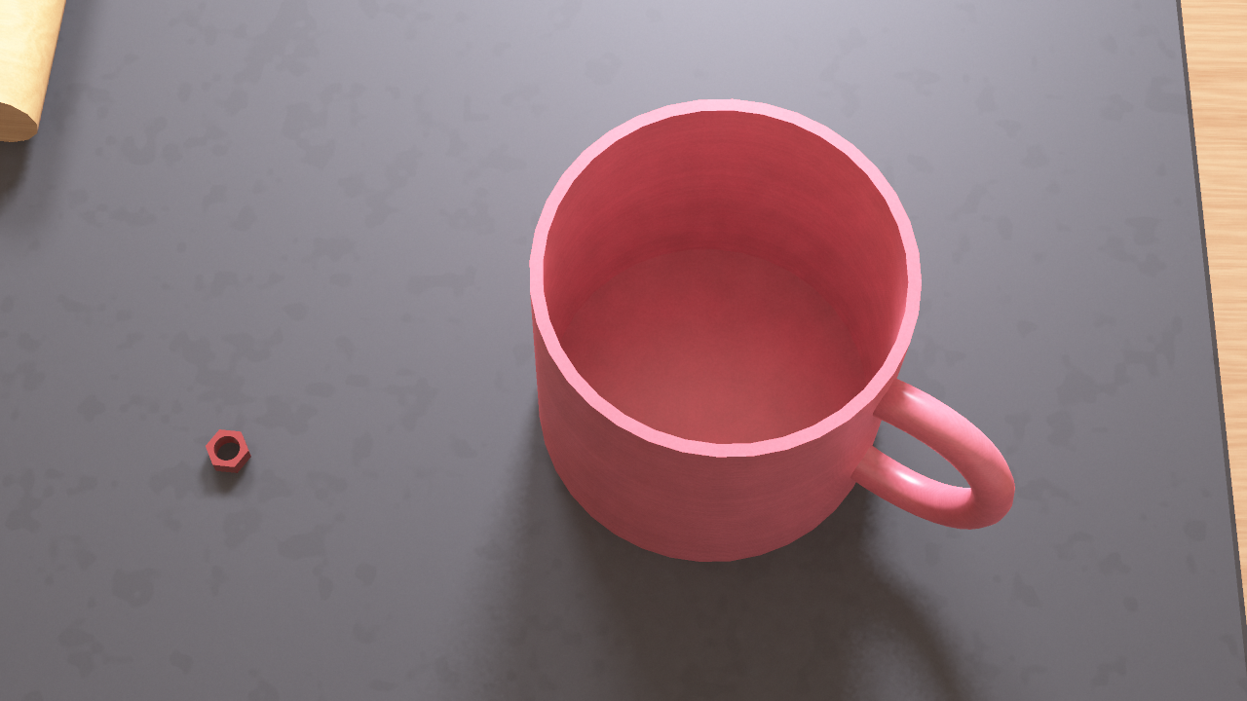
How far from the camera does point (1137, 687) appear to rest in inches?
20.45

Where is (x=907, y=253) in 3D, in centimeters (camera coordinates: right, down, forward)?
(6.4, -2.2, 47.4)

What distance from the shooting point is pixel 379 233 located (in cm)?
56.3

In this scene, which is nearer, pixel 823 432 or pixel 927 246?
pixel 823 432

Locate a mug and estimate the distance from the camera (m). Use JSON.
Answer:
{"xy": [736, 336], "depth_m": 0.549}

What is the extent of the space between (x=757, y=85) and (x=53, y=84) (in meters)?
0.195

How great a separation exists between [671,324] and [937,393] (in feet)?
0.235

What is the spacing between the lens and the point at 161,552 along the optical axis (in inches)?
20.85

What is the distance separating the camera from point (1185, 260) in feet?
1.848

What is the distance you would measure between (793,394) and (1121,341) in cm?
8.9

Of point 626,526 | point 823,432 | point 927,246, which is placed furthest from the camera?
point 927,246

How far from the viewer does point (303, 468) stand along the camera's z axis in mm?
538

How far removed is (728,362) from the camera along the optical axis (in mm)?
546

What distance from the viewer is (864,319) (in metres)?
0.531

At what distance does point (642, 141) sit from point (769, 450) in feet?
0.276

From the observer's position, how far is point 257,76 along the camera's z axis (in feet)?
1.906

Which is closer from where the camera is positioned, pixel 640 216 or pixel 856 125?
pixel 640 216

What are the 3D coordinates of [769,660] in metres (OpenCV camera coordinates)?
(0.036, 0.077, 0.521)
